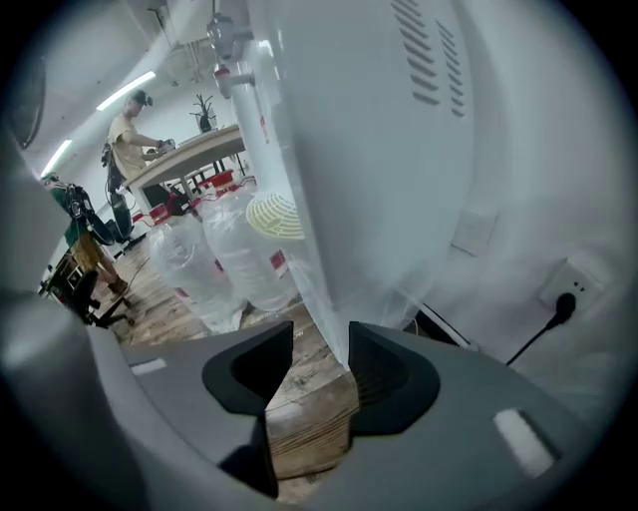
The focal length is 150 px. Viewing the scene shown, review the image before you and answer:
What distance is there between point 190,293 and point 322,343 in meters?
0.49

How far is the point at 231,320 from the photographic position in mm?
545

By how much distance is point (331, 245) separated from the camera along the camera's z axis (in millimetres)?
112

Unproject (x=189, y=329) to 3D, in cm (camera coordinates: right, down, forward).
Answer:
(-60.8, 35.9, 53.0)

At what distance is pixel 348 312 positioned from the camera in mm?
177

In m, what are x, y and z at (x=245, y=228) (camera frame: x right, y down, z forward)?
(-0.207, -0.070, 0.392)

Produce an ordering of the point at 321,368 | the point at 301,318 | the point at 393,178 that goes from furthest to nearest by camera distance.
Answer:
the point at 301,318, the point at 321,368, the point at 393,178

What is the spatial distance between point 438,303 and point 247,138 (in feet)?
2.00

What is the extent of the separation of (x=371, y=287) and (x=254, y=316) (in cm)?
53.1

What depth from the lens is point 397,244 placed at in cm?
15.0

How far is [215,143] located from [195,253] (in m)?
0.63

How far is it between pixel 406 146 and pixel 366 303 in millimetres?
175

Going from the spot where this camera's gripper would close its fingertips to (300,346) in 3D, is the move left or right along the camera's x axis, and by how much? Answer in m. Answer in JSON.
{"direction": "left", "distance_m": 0.051}

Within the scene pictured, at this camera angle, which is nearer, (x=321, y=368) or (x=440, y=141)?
(x=440, y=141)

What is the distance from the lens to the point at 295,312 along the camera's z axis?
1.639 ft

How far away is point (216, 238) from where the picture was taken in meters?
0.39

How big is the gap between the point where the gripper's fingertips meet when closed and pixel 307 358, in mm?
368

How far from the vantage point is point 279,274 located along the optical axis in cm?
50.9

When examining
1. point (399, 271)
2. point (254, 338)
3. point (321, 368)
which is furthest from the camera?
point (321, 368)

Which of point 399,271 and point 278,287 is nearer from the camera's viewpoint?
point 399,271

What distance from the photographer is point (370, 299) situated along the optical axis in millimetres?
184

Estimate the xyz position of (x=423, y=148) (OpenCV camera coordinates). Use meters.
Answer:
(0.094, -0.095, 0.105)

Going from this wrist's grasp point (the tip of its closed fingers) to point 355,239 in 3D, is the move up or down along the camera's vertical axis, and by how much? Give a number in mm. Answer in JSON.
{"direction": "up", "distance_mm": 64}

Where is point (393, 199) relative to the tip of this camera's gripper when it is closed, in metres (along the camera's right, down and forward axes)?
(0.069, -0.099, 0.010)

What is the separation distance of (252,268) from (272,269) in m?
0.07

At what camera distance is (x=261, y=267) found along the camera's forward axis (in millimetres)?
470
